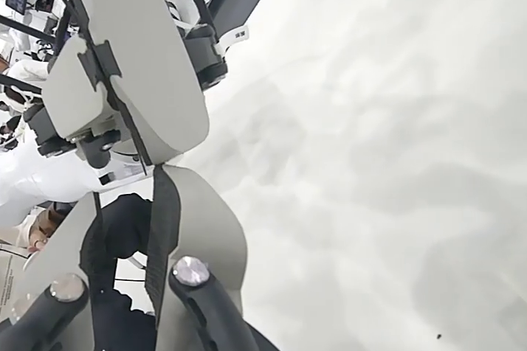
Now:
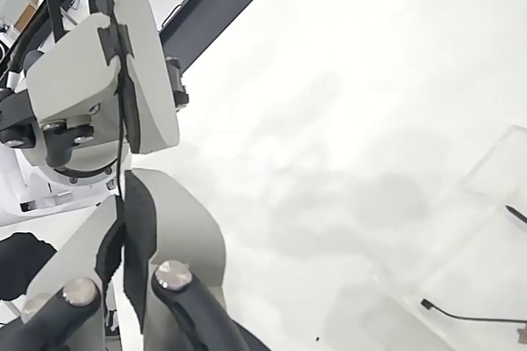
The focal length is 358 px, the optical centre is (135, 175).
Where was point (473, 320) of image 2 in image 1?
out of view
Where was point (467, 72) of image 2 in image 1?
out of view
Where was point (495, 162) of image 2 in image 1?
out of view
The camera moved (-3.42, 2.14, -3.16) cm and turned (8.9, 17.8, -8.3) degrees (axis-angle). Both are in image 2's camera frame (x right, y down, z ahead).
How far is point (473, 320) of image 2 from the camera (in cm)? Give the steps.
Match in image 1: out of view, so can't triangulate
Estimated depth: about 15.9 cm
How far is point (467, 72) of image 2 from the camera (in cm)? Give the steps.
Match in image 1: out of view, so can't triangulate
Estimated depth: about 21.1 cm
